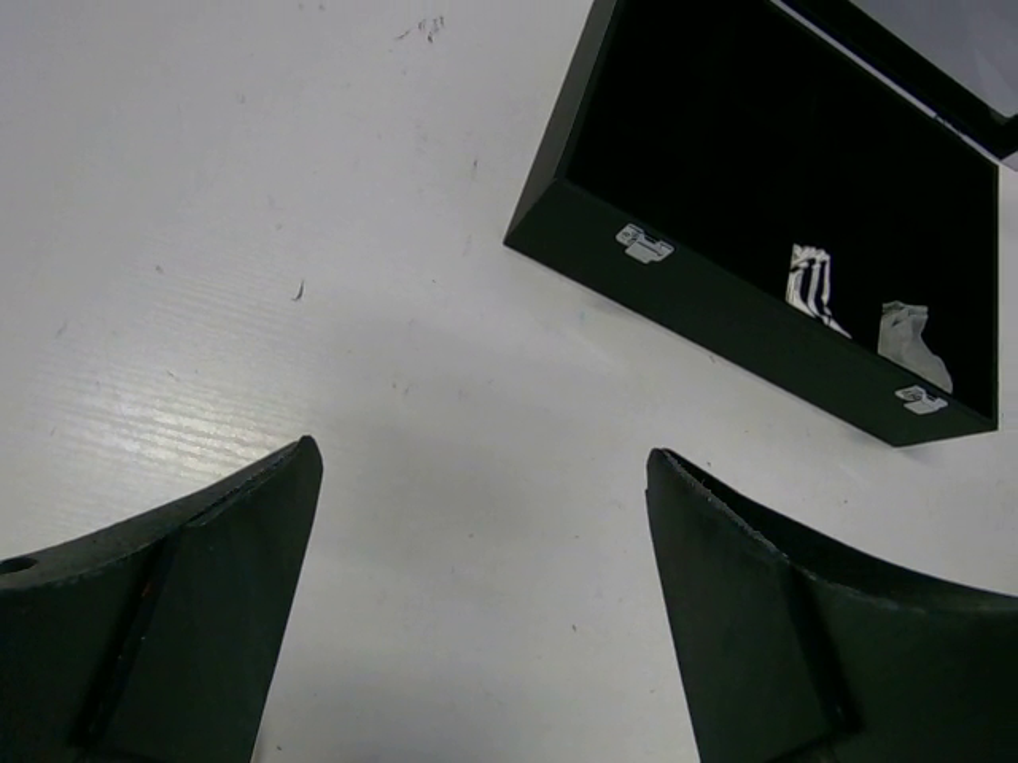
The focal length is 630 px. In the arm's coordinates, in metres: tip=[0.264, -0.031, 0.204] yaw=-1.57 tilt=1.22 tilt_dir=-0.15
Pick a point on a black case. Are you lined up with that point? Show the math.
Black case: at (722, 135)
Going straight down, the gripper lands at: (351, 525)
Offset right in the picture: about 0.223 m
Offset up in the picture: about 0.275 m
Picture right, in the arm's axes = (cos(yaw), sin(yaw)) = (cos(-1.57), sin(-1.57)) = (0.001, -1.000)
Picture up, in the arm's axes = (-sin(yaw), cos(yaw)) = (1.000, 0.001)
Move = offset right * picture right + offset up * picture up = 0.223 * (0.001, -1.000) + 0.275 * (1.000, 0.001) = (0.275, -0.223) m
Goal = tip + move = (0.264, -0.031) + (0.275, -0.223) = (0.539, -0.254) m
Length of the move = sqrt(0.275^2 + (-0.223)^2) = 0.354 m
Lined up (within 0.02 m)? 0.354 >= 0.02, so no
